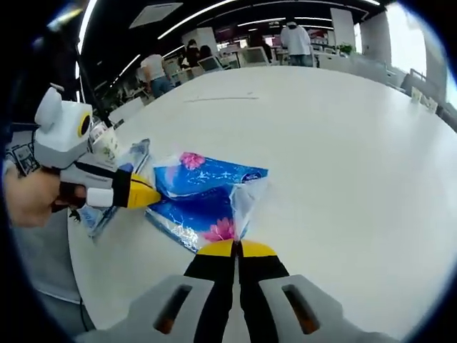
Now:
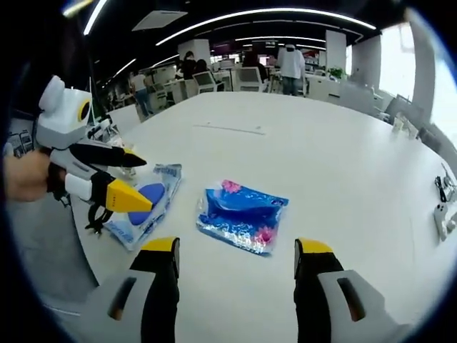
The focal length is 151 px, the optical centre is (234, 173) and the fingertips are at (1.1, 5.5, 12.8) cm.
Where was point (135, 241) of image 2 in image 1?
[96, 226]
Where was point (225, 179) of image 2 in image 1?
[185, 152]
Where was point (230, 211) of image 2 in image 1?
[177, 197]
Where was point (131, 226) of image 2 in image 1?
[99, 211]
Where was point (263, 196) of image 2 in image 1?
[233, 168]
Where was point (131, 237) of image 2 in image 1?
[93, 222]
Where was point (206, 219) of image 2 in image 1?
[154, 205]
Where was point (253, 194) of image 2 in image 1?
[219, 168]
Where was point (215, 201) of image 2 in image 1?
[161, 184]
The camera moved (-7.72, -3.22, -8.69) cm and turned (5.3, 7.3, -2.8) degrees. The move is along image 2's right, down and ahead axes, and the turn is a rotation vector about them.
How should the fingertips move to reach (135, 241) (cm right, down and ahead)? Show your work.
Same point in image 1: (96, 226)
Lens distortion: too large to triangulate
Depth ≈ 20.8 cm
Right of the camera ≈ -17.7 cm
Down from the camera ≈ 12.2 cm
Offset = (right, down, depth) - fingertips = (-17.7, 12.2, 20.8) - (1.1, 5.5, 12.8) = (-18.8, 6.7, 8.0) cm
Would closing now pinch that exact spot? no
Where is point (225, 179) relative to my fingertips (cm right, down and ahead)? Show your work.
Same point in image 1: (185, 152)
Lens distortion: small
Without the rotation = (185, 152) rotated by (-5.3, -7.3, 2.8) degrees = (164, 162)
Parallax in x = 164 - 225 = -61 px
Pixels from centre = 164 - 234 = -70 px
Depth = (focal length · move right - pixels from centre · move ahead) / parallax = (151 · (-7.72) - (-70) · (-8.69)) / (-61) = (-1165.72 - 608.3) / (-61) = -1774.02 / (-61) = 29.1 cm
Right of the camera ≈ -1.9 cm
Down from the camera ≈ 1.1 cm
Offset = (right, down, depth) - fingertips = (-1.9, 1.1, 29.1) - (1.1, 5.5, 12.8) = (-3.0, -4.4, 16.3) cm
Would closing now pinch that exact spot? no
